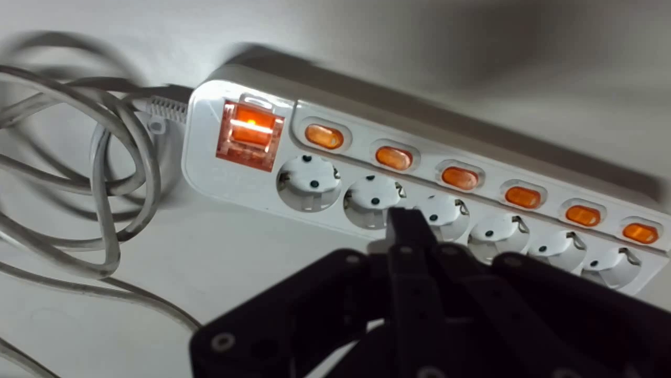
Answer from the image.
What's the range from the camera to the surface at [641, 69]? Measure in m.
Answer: 0.229 meters.
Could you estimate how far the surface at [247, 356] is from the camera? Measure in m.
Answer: 0.084 meters.
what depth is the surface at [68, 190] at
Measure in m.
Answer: 0.266 meters.
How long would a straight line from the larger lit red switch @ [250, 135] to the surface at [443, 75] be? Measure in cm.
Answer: 12.0 centimeters.
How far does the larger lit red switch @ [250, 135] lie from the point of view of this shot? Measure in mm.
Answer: 214 millimeters.
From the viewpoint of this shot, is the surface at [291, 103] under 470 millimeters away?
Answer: Yes.
